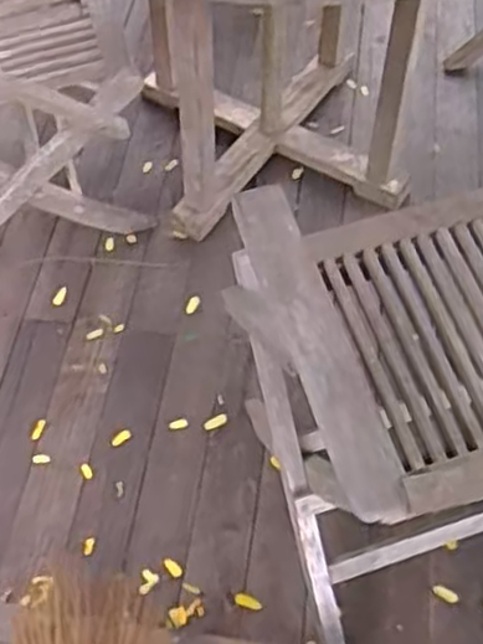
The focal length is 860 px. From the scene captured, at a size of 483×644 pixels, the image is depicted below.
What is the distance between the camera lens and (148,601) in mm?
1380

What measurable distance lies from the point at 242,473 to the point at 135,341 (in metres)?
0.339

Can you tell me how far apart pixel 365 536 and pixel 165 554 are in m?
0.332

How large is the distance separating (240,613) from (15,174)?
848mm

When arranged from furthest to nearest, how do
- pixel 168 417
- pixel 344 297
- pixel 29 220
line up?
pixel 29 220
pixel 168 417
pixel 344 297

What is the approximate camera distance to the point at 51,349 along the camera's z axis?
5.436 feet

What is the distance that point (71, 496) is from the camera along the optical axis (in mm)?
1501

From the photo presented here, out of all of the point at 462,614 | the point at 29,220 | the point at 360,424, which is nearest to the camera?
the point at 360,424

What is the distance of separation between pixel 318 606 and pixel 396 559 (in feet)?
0.449

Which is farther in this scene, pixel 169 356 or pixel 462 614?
pixel 169 356

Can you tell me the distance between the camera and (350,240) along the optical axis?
3.997 feet

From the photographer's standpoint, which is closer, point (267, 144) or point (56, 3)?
point (56, 3)

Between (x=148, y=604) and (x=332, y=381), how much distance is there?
0.641 meters

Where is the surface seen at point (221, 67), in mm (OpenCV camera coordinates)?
(-47, -603, 2020)

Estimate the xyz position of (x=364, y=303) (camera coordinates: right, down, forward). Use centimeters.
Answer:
(17.6, -2.7, 124.0)

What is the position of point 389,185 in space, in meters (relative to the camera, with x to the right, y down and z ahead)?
(0.306, -0.283, 1.782)

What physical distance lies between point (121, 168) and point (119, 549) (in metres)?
0.854

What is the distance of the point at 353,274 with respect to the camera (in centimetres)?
122.7

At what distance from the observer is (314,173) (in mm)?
1841

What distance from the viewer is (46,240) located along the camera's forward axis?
1.747 meters

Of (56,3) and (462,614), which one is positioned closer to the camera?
(56,3)

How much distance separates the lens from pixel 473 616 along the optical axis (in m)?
1.384

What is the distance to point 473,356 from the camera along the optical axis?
1.286 meters
